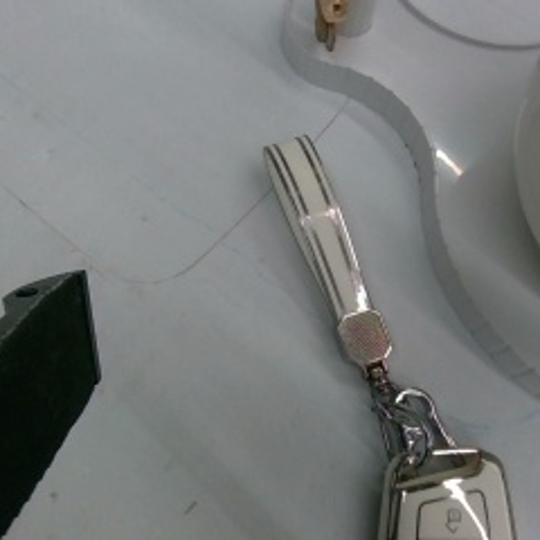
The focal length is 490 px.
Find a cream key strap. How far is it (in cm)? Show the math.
Location: (295, 169)
Opposite edges: (285, 142), (375, 368)
Size in the image = √((375 − 285)² + (368 − 142)²) = 243 px
Real size ≈ 9.0 cm
Distance = focal length × real size ÷ size in the image = 490 × 9.0 ÷ 243 = 18.1 cm
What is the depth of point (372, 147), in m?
0.203
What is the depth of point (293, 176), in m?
0.181
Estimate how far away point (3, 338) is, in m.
0.066
